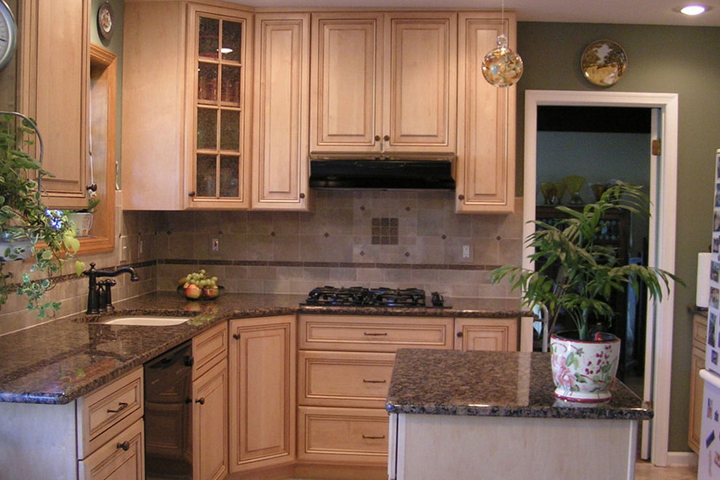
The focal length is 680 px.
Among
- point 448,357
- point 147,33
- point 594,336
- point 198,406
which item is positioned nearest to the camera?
point 594,336

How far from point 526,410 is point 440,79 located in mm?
2367

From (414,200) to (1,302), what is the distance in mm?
2520

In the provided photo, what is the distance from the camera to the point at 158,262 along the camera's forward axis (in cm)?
418

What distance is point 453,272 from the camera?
160 inches

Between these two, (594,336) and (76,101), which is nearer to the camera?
(594,336)

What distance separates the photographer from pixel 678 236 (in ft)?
13.0

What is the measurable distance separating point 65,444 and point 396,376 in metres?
0.96

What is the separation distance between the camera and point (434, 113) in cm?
373

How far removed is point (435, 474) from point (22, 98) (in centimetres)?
173

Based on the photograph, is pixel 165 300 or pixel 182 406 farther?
pixel 165 300

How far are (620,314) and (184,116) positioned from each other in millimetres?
4428

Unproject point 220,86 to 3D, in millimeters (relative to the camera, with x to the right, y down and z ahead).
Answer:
(-761, -841, 3721)

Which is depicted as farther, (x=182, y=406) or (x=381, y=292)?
(x=381, y=292)

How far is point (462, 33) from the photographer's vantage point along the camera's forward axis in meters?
3.72

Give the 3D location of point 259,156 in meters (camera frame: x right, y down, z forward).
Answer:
(-0.56, -0.47, 3.78)

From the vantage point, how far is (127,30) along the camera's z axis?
3648 millimetres

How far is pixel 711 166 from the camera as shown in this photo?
13.0 ft

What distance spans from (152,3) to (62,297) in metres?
1.64

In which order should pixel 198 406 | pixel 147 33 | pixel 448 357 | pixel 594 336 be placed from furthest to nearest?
pixel 147 33, pixel 198 406, pixel 448 357, pixel 594 336

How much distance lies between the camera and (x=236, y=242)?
13.6ft

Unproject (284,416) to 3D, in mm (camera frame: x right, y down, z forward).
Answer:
(-399, 934, 3605)

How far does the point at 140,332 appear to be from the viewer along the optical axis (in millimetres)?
2693
